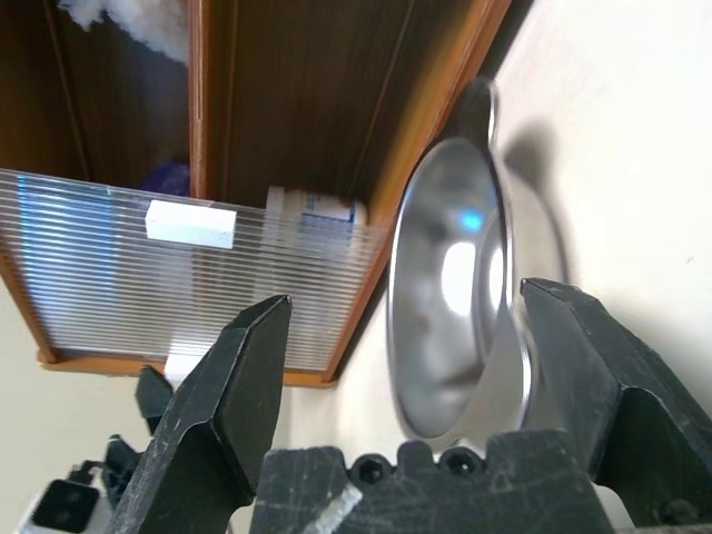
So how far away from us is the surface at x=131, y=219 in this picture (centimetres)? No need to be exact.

34 cm.

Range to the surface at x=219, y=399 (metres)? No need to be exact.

0.07 m.

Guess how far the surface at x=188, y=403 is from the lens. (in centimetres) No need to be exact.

7 cm.

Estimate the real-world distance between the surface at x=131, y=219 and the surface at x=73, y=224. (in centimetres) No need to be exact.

5 cm.

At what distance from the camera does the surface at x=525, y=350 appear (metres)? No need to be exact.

0.11 m.

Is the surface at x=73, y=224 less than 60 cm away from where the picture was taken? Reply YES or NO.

YES.

